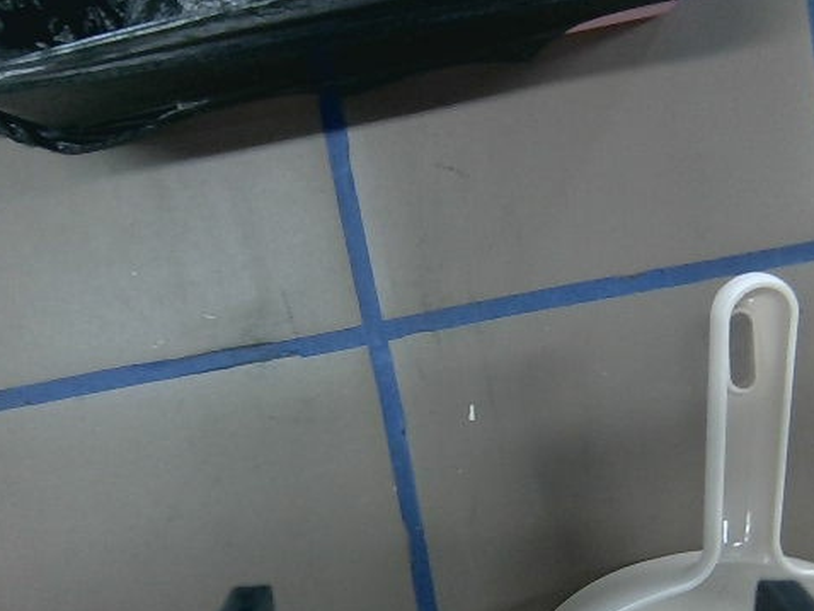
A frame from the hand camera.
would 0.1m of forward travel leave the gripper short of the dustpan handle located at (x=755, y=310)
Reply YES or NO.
YES
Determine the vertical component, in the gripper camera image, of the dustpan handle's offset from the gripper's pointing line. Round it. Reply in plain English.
In the end effector frame, the vertical misalignment between the approach axis and the dustpan handle is 0.03m up.
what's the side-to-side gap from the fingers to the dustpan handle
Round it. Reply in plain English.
For the fingers to line up with the dustpan handle, the hand should shift 0.13m right.
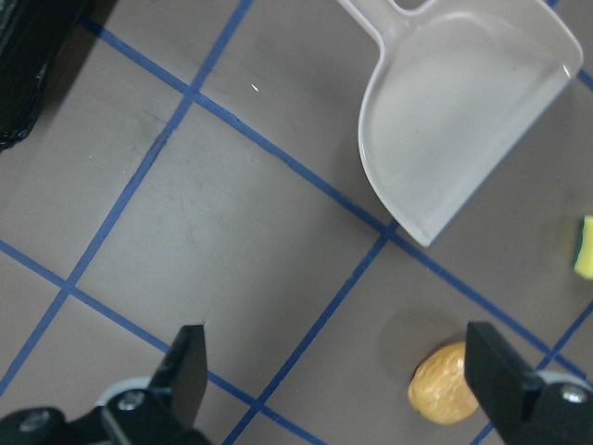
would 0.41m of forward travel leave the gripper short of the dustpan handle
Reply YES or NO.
NO
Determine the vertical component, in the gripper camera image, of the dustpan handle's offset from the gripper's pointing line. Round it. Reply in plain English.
In the end effector frame, the vertical misalignment between the approach axis and the dustpan handle is 0.18m up.
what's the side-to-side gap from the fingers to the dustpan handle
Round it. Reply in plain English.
For the fingers to line up with the dustpan handle, the hand should shift 0.06m right.
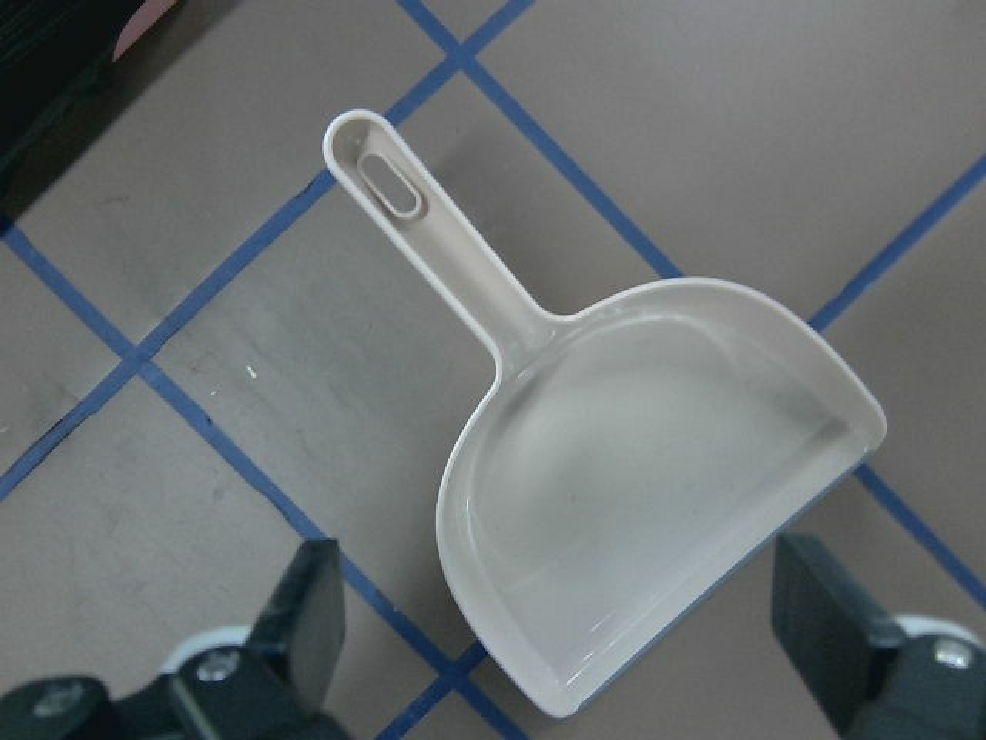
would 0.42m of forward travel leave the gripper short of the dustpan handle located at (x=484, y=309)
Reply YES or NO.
NO
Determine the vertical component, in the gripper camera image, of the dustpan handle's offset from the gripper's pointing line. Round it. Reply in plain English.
In the end effector frame, the vertical misalignment between the approach axis and the dustpan handle is 0.03m up.
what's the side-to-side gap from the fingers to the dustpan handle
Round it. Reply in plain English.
For the fingers to line up with the dustpan handle, the hand should shift 0.03m left.
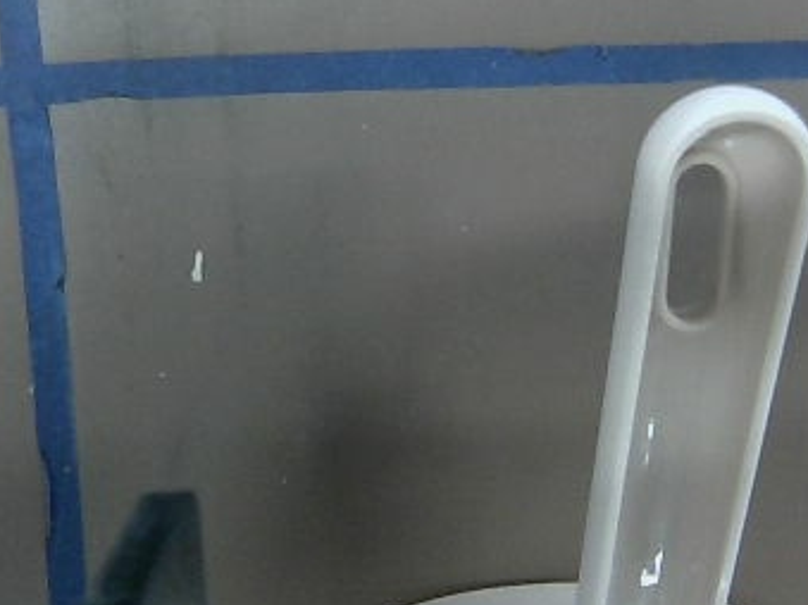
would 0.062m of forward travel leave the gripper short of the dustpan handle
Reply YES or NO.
YES
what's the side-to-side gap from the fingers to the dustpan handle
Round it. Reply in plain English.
For the fingers to line up with the dustpan handle, the hand should shift 0.05m right.
